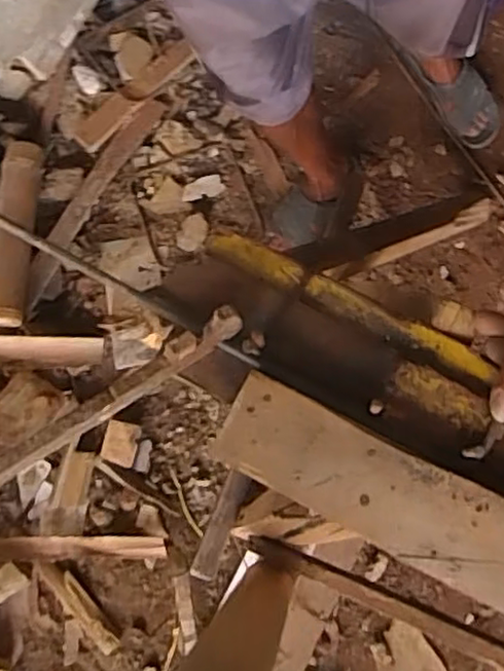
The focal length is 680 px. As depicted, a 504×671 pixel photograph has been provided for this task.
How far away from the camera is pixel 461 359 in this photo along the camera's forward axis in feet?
1.507

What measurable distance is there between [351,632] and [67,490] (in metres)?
0.537

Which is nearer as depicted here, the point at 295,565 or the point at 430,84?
the point at 295,565

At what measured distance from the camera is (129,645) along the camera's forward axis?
1213 mm

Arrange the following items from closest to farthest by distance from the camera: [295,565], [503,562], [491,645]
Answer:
[503,562] < [491,645] < [295,565]

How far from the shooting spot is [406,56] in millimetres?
1281

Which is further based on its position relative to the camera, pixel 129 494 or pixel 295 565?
pixel 129 494

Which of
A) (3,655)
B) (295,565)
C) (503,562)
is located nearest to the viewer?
(503,562)

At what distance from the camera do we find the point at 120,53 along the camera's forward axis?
4.472 feet

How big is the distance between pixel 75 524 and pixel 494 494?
95.3cm

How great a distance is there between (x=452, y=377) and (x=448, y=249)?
86.2 centimetres

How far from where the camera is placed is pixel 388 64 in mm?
1311

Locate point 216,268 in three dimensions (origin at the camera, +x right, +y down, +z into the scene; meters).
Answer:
(-0.024, -0.047, 0.476)

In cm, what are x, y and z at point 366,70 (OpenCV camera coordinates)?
(23.1, -53.6, 132.0)

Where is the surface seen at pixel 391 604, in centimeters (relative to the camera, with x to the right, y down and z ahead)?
(14.1, 26.7, 69.6)

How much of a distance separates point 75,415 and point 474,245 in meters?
1.000

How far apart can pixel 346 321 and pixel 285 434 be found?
9.0cm

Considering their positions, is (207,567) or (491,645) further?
(207,567)

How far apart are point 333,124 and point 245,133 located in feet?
0.589

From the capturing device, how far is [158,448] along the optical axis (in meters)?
1.250

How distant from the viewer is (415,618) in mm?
687

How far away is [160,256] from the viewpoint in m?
1.305

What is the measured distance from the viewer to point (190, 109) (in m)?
1.336
